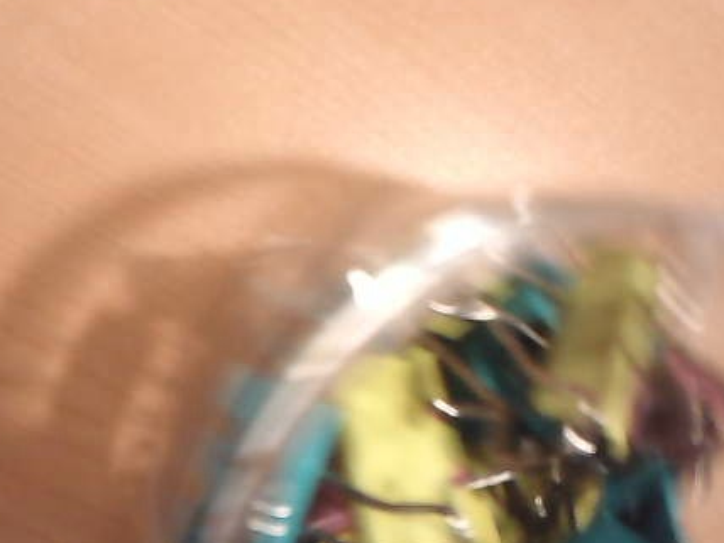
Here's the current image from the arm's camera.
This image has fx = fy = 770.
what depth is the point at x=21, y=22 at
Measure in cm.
11.7
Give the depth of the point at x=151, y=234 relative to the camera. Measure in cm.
12.6
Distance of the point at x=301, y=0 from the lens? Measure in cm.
12.9
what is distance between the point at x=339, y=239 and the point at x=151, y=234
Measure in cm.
3.2
